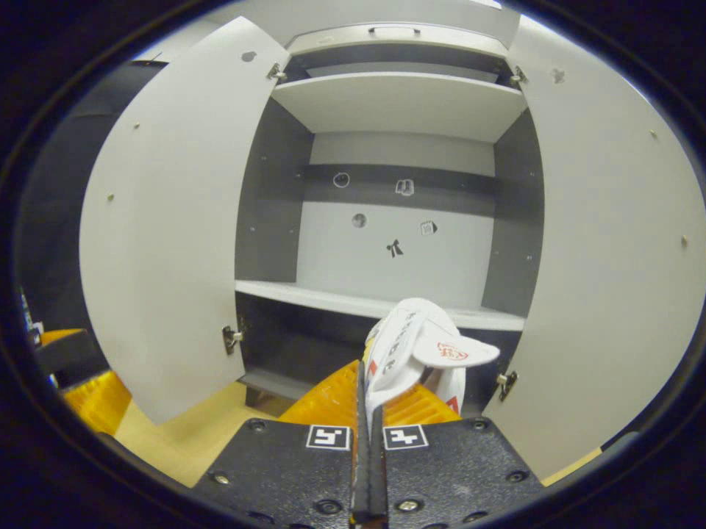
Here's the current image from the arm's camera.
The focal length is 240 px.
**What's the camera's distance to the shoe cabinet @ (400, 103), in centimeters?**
Approx. 37.2 cm.

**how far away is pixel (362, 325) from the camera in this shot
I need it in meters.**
Approx. 0.565 m.

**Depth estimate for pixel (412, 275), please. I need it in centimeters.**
Approx. 55.8 cm.

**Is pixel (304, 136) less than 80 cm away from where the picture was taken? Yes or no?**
Yes.

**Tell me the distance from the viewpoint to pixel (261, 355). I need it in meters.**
Approx. 0.444 m.

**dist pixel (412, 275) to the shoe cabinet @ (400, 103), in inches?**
Approx. 18.0 in.

